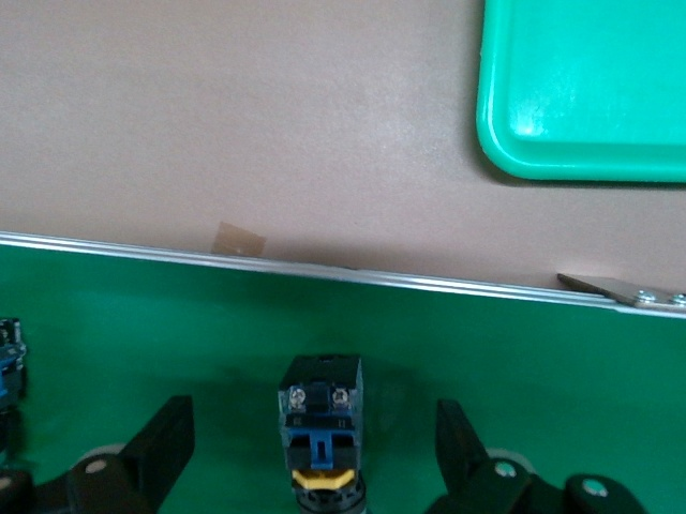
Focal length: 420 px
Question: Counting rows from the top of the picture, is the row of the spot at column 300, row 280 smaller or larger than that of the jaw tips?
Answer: The row number is smaller for the spot at column 300, row 280.

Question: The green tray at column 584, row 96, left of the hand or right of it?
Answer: The green tray at column 584, row 96 lies to the gripper's right.

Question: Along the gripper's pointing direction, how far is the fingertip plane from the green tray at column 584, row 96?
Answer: Only counting the approach direction, the green tray at column 584, row 96 is forward of the fingertip plane by 7.6 centimeters.

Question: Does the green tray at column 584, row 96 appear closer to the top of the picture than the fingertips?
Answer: Yes.

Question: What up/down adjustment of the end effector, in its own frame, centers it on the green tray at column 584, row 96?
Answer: For the arm to point straight at the green tray at column 584, row 96, its up/down shift in gripper coordinates is 14.0 centimeters up.

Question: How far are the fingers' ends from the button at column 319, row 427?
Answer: Straight-line range from the fingertips to the button at column 319, row 427: 2.0 centimeters.

